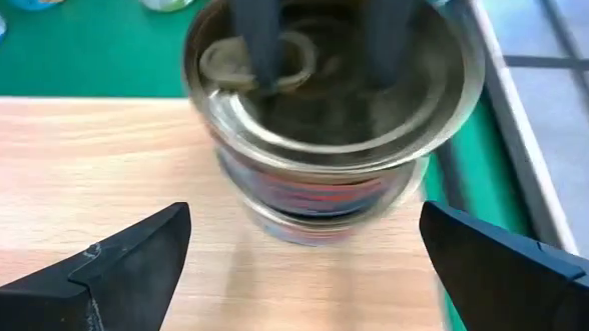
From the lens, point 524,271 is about 2.7 inches away.
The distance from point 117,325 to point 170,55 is 15.6 inches.
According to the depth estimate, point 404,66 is 4.4 inches from the camera.
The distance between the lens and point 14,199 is 6.6 inches.
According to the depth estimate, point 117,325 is 2.6 inches from the camera.
